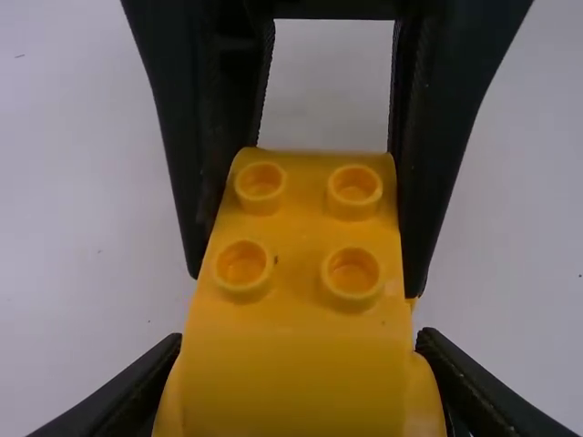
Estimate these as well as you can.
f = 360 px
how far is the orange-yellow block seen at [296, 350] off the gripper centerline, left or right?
left: 0.001 m
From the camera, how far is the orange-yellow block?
approx. 0.050 m
